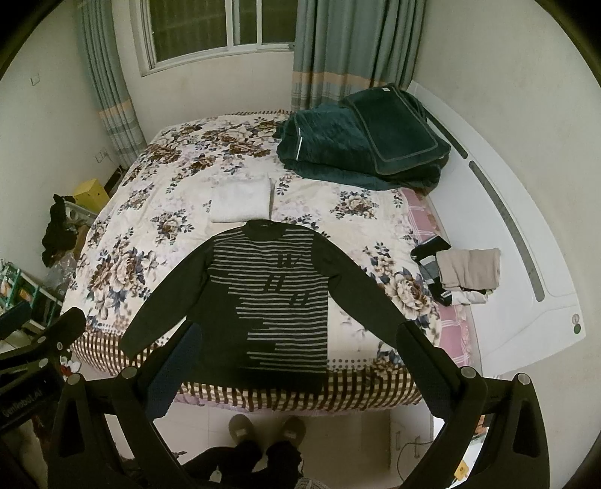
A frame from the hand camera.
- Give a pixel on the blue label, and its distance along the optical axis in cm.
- There isn't a blue label in this view.
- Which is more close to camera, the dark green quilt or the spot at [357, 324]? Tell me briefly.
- Going with the spot at [357, 324].
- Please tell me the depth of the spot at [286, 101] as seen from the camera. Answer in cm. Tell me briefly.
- About 154.2 cm from the camera.
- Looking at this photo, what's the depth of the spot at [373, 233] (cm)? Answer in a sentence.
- The spot at [373, 233] sits about 93.7 cm away.
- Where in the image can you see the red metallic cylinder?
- I can't tell, because I don't see any red metallic cylinder.
